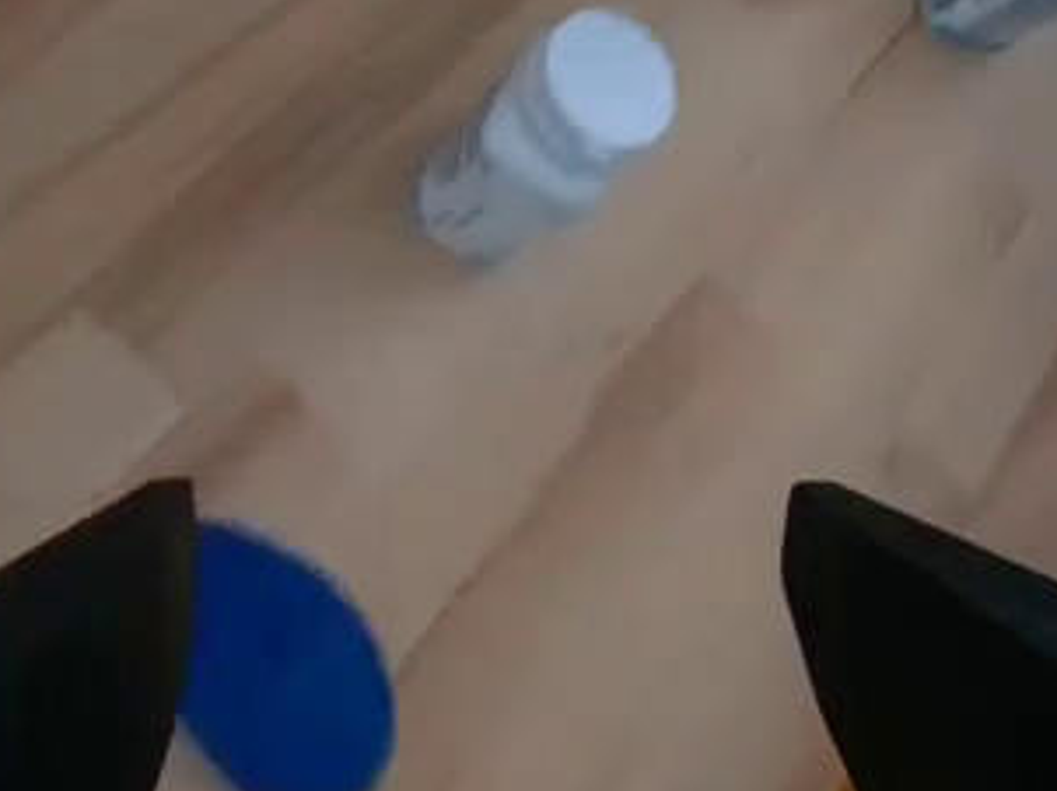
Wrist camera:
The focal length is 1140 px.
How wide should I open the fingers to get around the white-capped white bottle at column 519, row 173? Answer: ~3.8 centimetres
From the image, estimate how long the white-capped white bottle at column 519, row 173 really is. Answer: ~8.8 centimetres
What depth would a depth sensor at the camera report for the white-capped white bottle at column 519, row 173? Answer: ~30.2 centimetres
